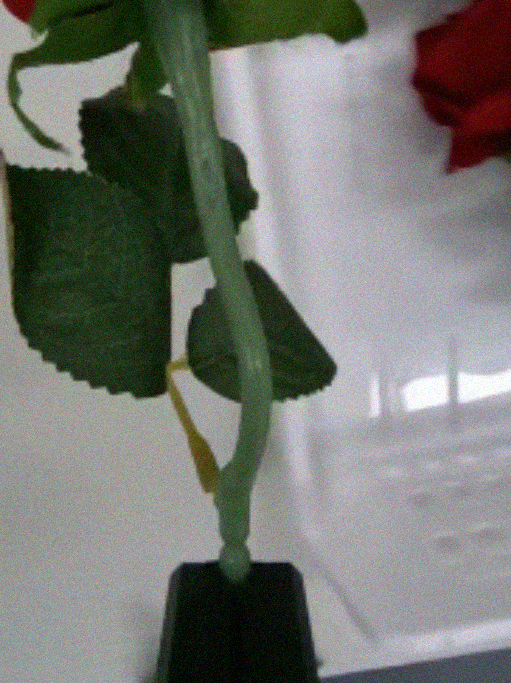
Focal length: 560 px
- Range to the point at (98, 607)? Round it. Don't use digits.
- seventeen inches
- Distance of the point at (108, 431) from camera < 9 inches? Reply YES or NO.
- NO
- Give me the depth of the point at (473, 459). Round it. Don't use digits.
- sixteen inches
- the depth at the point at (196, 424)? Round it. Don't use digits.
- fifteen inches
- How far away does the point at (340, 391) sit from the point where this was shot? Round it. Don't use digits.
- fifteen inches
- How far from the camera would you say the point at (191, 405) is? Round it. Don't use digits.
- fifteen inches
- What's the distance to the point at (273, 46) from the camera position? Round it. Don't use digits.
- eleven inches
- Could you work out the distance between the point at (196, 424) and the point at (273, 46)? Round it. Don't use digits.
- nine inches
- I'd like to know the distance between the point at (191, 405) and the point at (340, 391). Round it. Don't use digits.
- four inches
